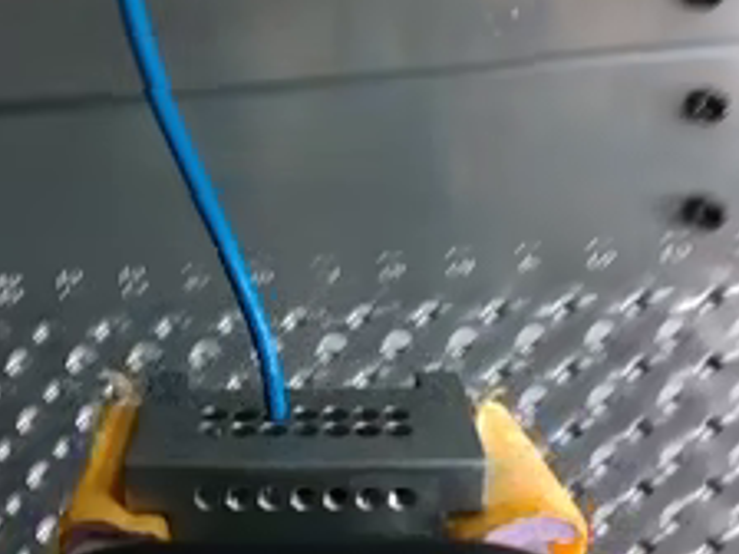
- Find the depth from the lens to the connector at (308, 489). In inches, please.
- 4.3in
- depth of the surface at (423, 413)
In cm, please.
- 12.2cm
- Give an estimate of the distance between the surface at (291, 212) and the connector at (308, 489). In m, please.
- 0.189m
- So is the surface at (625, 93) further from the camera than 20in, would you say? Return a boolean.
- false
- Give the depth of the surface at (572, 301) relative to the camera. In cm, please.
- 29.7cm
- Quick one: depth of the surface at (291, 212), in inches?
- 11.5in
